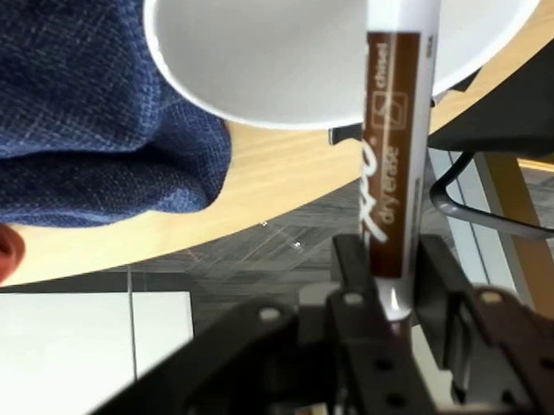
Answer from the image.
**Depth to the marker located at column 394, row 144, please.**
14.4 centimeters

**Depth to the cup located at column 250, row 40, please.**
23.7 centimeters

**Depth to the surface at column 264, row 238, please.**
339.0 centimeters

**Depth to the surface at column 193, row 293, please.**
413.1 centimeters

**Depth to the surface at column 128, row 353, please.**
362.7 centimeters

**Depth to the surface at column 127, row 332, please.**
369.2 centimeters

